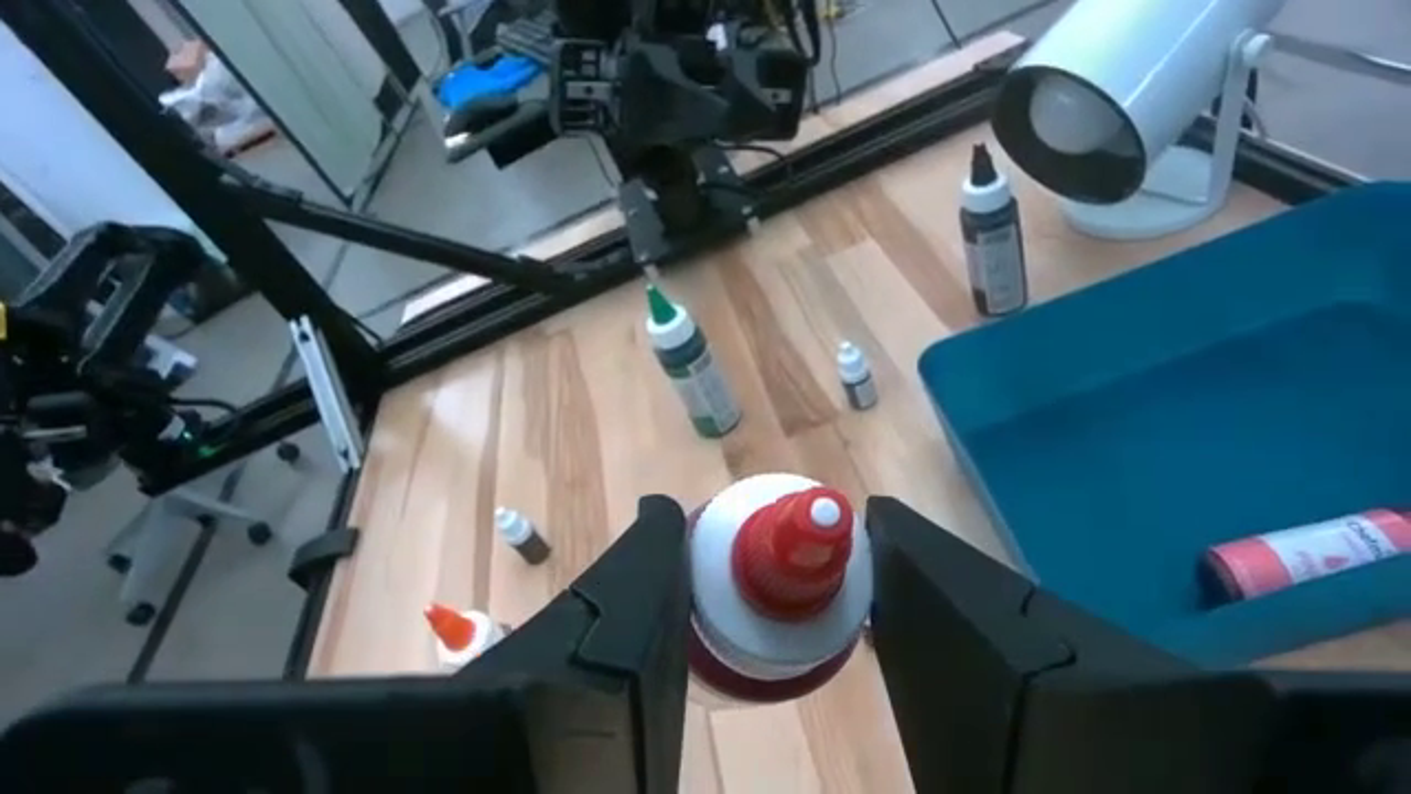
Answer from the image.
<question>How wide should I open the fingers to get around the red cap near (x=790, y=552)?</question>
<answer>15 millimeters</answer>
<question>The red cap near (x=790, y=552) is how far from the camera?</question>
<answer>86 millimeters</answer>
